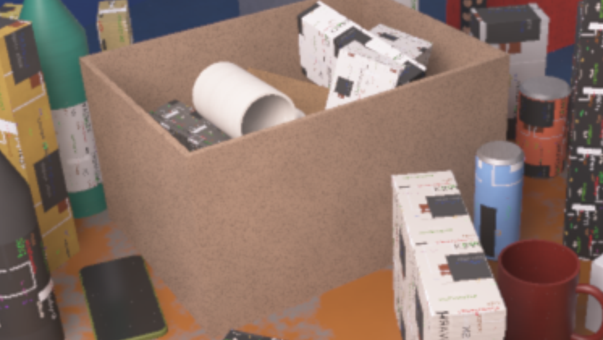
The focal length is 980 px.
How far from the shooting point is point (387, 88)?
106.8 cm

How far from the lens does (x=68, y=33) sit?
1.167 metres

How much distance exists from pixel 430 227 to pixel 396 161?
18.8cm

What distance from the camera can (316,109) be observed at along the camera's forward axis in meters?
1.167

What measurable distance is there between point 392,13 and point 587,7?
0.344 metres

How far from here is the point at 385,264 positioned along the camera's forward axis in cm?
113.0

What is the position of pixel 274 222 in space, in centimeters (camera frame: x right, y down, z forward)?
(-2.8, 5.5, 101.8)

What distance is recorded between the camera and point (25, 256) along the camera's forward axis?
96.5 centimetres

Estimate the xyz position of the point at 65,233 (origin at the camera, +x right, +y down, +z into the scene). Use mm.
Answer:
(-280, 76, 1172)

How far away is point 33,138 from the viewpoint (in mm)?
1093

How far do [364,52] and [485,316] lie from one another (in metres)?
0.393

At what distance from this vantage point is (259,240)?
1.018 meters

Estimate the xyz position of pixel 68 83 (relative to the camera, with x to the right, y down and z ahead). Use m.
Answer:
(-0.278, -0.103, 1.182)

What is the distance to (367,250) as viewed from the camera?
1105 millimetres

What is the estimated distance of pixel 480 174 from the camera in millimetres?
1082
